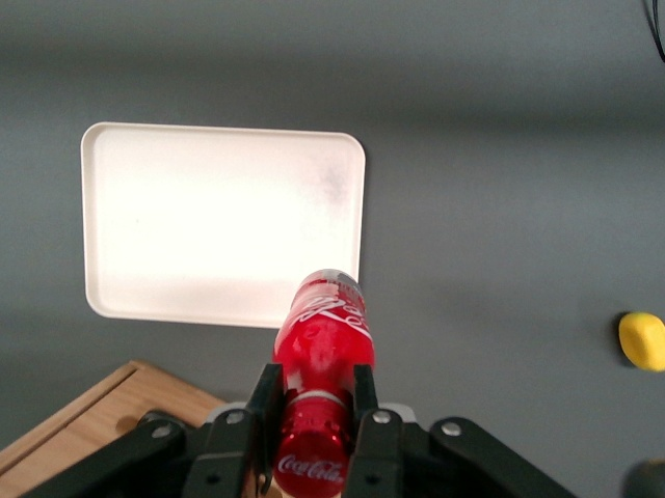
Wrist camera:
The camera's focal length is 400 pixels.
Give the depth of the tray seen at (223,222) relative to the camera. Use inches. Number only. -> 21.5
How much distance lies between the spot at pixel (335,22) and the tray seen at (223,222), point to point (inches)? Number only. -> 11.7
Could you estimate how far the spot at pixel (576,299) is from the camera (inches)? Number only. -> 21.6
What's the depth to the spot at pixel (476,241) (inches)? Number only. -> 21.3
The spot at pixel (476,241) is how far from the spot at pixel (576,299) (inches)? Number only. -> 6.4
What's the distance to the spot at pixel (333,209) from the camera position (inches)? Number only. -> 21.3
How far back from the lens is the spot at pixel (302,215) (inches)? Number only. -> 21.3
